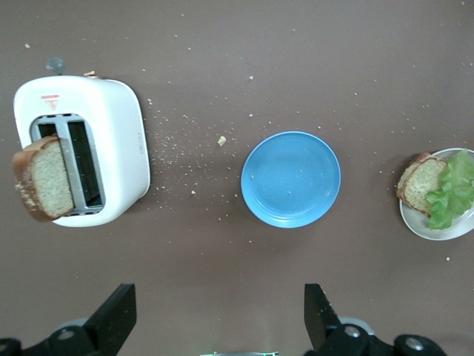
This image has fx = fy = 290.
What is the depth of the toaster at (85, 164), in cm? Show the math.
Physical size ≈ 21.4 cm
Edge pixels: (72, 76), (95, 225)
Apparent size = √((95 - 72)² + (225 - 76)²) = 151 px
Distance from the camera = focal length · physical size / apparent size = 290 · 21.4 / 151 = 41.1 cm
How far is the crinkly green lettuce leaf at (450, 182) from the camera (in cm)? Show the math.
Physical size ≈ 13.9 cm
Edge pixels: (450, 157), (450, 225)
Apparent size = 225 - 157 = 68 px
Distance from the camera = focal length · physical size / apparent size = 290 · 13.9 / 68 = 59.3 cm
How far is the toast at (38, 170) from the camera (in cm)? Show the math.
Physical size ≈ 10.4 cm
Edge pixels: (32, 143), (50, 220)
Apparent size = √((50 - 32)² + (220 - 143)²) = 79 px
Distance from the camera = focal length · physical size / apparent size = 290 · 10.4 / 79 = 38.2 cm
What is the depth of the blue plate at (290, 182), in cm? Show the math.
Physical size ≈ 19.7 cm
Edge pixels: (255, 215), (326, 144)
Apparent size = √((326 - 255)² + (215 - 144)²) = 100 px
Distance from the camera = focal length · physical size / apparent size = 290 · 19.7 / 100 = 57.1 cm
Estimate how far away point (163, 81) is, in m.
0.537
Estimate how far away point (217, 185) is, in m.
0.592
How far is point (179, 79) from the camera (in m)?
0.537
